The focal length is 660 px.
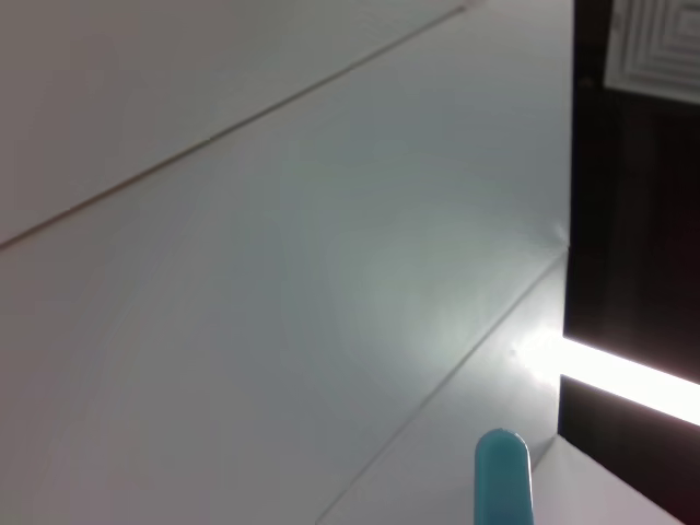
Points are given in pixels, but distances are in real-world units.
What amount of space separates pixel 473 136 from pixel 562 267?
39.1cm

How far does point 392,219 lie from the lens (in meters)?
0.625

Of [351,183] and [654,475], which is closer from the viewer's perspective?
[351,183]

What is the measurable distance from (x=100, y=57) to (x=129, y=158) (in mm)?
59

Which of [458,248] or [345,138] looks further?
[458,248]

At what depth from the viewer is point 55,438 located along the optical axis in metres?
0.408

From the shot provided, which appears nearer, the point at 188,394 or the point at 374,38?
the point at 188,394

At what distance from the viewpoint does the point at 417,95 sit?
0.609 meters

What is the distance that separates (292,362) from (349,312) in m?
0.078

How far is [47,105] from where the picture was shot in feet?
1.170

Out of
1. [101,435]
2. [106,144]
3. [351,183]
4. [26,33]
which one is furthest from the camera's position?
[351,183]

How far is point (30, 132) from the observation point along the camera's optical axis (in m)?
0.353

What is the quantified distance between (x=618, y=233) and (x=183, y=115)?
3.148 meters

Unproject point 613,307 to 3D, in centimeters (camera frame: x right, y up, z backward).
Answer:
(139.5, -22.1, -346.5)

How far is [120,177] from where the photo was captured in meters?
0.399

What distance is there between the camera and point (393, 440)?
736 mm

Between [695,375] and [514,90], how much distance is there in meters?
3.152

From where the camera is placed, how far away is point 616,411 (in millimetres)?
3530

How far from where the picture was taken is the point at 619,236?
10.612 ft

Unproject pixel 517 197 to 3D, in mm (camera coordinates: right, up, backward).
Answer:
(217, 84, -829)

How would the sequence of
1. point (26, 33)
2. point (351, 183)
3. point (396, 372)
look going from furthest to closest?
1. point (396, 372)
2. point (351, 183)
3. point (26, 33)

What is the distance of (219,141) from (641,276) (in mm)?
3227

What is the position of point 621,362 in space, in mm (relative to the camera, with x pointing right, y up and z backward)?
(1460, -511, -3514)
